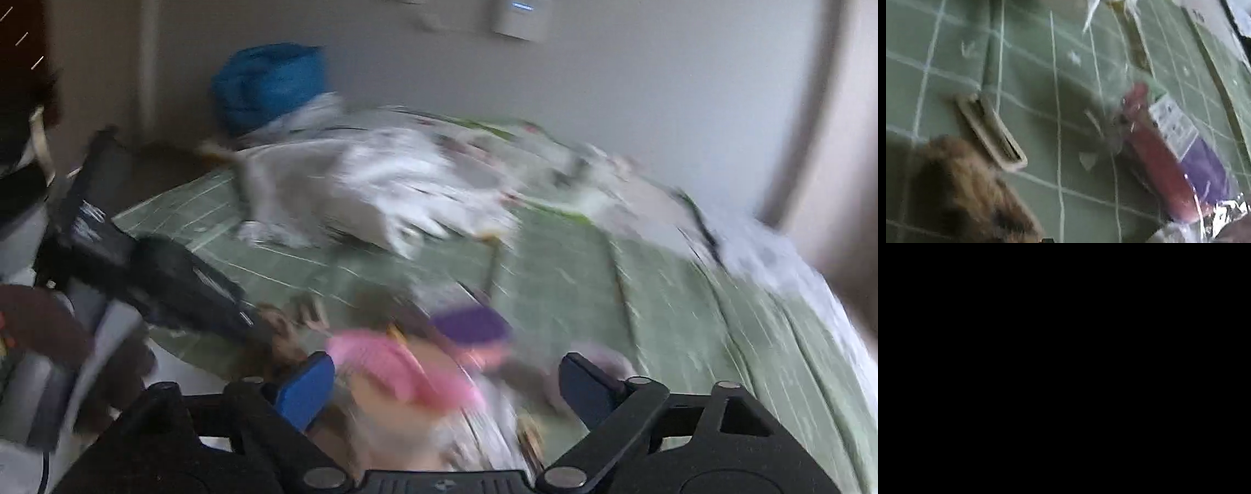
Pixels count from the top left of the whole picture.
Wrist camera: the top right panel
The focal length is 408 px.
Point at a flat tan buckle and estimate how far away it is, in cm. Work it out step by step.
Pixel: (990, 131)
Endpoints: (966, 95), (1018, 170)
Apparent size = √((1018 − 966)² + (170 − 95)²) = 91 px
True size ≈ 5.3 cm
Distance from the camera = focal length × true size ÷ apparent size = 408 × 5.3 ÷ 91 = 23.8 cm
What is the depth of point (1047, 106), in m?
0.271
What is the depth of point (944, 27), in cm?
25.0
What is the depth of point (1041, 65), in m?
0.290
